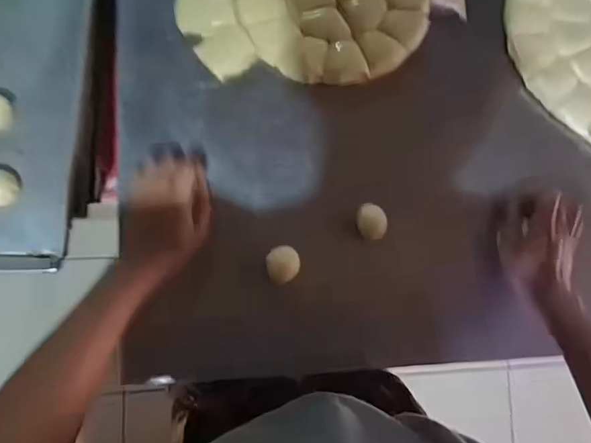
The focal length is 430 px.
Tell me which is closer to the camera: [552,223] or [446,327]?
[552,223]

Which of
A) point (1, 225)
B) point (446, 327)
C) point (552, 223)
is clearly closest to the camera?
point (1, 225)

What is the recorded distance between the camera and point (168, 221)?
452 mm

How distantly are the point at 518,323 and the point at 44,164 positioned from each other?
1.874 feet

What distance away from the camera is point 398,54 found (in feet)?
1.742

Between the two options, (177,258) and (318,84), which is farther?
(318,84)

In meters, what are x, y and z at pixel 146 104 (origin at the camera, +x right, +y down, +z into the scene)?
(-0.176, -0.140, 0.510)

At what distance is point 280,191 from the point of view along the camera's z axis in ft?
1.665

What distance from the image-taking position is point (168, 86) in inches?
20.10

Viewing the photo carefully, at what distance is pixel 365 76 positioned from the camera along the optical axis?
1.730 feet

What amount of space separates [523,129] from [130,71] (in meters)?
0.511

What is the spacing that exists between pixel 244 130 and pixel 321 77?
114 mm

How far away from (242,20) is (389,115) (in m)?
0.213

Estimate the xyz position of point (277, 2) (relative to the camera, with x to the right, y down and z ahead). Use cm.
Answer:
(-2.3, -27.1, 52.3)

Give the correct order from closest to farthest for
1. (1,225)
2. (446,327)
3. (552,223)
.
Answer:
(1,225) → (552,223) → (446,327)

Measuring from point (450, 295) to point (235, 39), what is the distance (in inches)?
16.43

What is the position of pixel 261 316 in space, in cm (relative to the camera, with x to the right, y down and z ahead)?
(-3.7, 10.3, 47.9)

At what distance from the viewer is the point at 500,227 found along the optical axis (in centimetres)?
53.7

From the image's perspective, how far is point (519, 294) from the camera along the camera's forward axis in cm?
51.5

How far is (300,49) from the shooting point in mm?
523

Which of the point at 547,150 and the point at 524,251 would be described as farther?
the point at 547,150

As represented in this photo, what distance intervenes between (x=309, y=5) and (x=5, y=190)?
40.2 centimetres

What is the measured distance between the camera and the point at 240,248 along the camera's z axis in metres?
0.483
